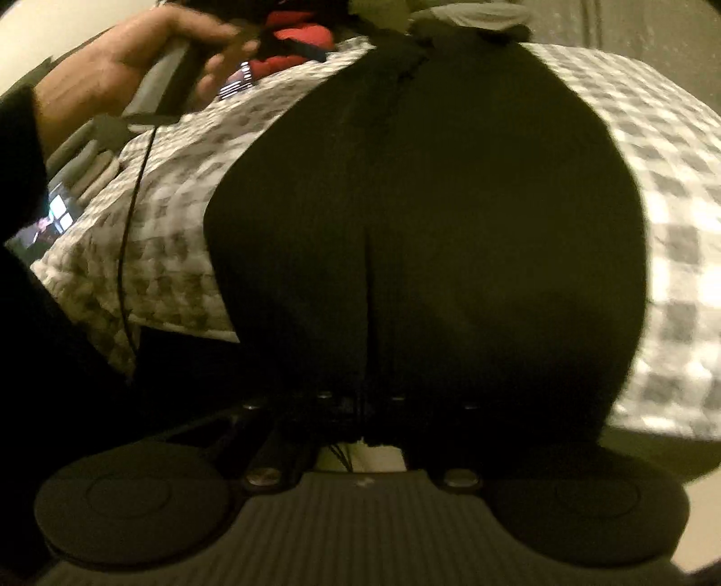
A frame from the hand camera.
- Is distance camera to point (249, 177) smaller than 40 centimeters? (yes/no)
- yes
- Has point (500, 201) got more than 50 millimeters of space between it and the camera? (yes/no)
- yes
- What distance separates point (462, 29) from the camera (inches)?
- About 10.6 inches from the camera.
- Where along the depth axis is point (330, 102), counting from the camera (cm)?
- 20.5 centimeters or so.
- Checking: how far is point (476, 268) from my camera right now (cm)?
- 10.9 centimeters from the camera.
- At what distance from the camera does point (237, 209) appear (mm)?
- About 159 millimeters from the camera.
